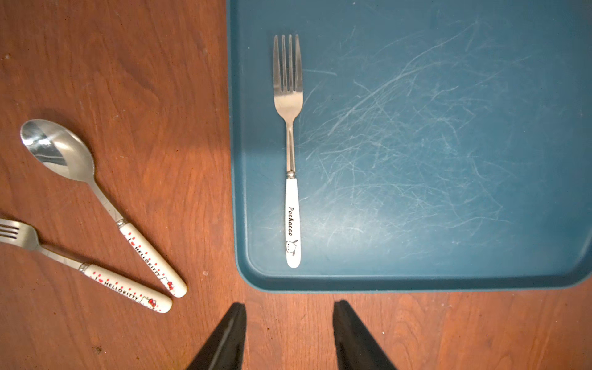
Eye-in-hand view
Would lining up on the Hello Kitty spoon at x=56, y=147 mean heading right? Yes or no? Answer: No.
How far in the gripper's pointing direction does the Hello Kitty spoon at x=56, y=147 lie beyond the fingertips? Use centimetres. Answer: 9.0 centimetres.
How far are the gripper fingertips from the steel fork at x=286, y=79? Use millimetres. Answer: 148 millimetres.
